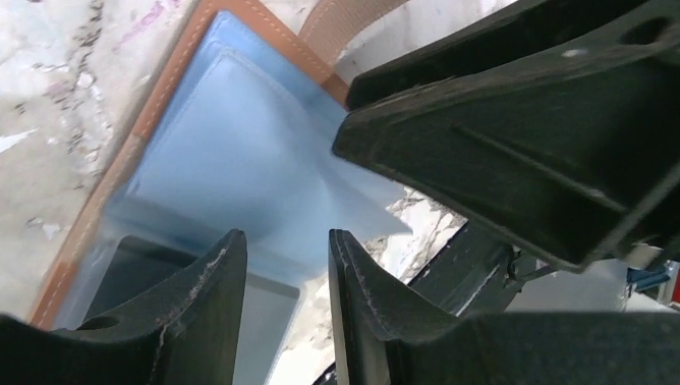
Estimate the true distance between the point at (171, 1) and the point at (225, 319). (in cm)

As the crow flies, the point at (171, 1) to the point at (225, 319) is 9.5 centimeters.

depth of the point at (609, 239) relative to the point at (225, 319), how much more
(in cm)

The distance from the camera to the point at (609, 239) exceeds that to the point at (225, 319) by 2.4 centimeters.

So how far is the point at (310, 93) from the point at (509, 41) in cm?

The straight-line distance between the point at (310, 93) and the point at (509, 41) is 7.3 centimeters.

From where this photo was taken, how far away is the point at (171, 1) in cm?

The point at (171, 1) sits 13.0 centimeters from the camera.

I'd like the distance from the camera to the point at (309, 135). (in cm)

Looking through the camera, the point at (309, 135) is about 17.7 centimeters away.

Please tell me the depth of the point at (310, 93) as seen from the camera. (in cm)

The z-distance from the camera to the point at (310, 93) is 17.4 centimeters.

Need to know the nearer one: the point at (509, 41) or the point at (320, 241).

Of the two, the point at (509, 41) and the point at (320, 241), the one nearest the camera is the point at (509, 41).

